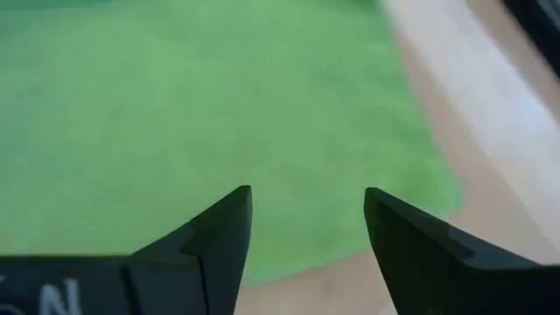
Give me the range from the camera to point (x=444, y=70). Tell me briefly.
Around 8.1 in.
distance from camera to point (x=303, y=236)? Tell me briefly.
6.3 in or so.
So how far away from us is point (x=344, y=141) in this picture? Tell me briefly.
Looks like 7.0 in.
